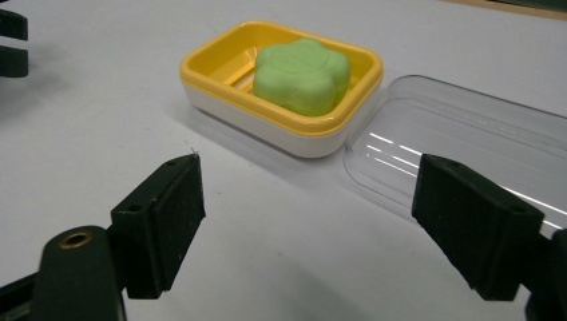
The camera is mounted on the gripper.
Seen from the camera, point 181,163 lies at a depth of 89 mm.
Point 554,159 lies at roughly 178 mm from the camera.
Point 503,16 and point 181,163 are 375 mm apart.
